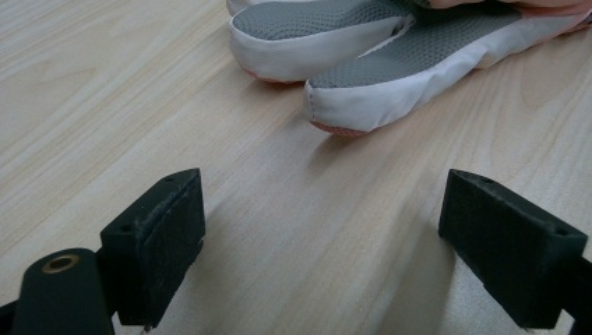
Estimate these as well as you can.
<question>The point at (204, 242) — depth?</question>
<answer>~100 mm</answer>
<question>What's the depth to the point at (302, 16)?</question>
<answer>~115 mm</answer>
<question>Where along the depth axis is the point at (561, 90), counting from the camera?</question>
<answer>~132 mm</answer>
<question>Estimate how far from the lens the point at (42, 166) is.</question>
<answer>~113 mm</answer>
